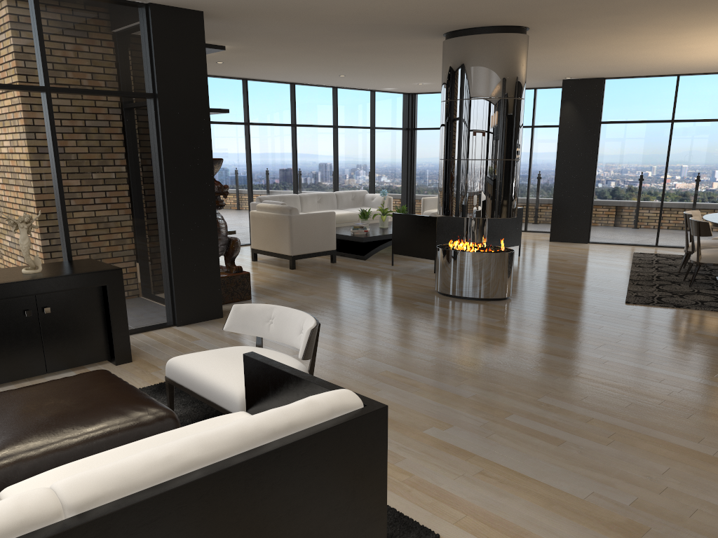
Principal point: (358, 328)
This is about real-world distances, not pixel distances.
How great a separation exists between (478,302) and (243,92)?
6007mm

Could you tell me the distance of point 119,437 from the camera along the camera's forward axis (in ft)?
8.66

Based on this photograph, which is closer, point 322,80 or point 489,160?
point 489,160

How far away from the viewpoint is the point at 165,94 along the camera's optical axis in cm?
525

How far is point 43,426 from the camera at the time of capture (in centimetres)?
256

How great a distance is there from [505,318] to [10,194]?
439 centimetres

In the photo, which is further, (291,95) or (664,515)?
(291,95)

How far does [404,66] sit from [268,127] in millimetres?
2917

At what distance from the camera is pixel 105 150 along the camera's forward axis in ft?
16.8

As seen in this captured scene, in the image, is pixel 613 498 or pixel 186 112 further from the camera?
pixel 186 112

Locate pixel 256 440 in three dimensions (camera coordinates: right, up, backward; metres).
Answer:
(-0.30, -0.32, -1.78)

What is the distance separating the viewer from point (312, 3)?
16.6 feet

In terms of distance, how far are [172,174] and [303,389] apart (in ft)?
12.4

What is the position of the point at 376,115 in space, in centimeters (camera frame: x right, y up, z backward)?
(34, 425, -1235)

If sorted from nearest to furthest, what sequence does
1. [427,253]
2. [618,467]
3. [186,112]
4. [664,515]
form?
[664,515], [618,467], [186,112], [427,253]

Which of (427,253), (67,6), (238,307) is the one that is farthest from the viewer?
(427,253)

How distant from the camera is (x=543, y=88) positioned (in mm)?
11730

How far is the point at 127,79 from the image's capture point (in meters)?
5.11

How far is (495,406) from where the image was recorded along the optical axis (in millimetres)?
3945

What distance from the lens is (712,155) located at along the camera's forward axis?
988cm

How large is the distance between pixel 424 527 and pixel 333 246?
6.69 m

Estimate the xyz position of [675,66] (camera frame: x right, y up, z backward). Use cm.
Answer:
(456, 377, -893)

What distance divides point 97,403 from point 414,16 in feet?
14.8
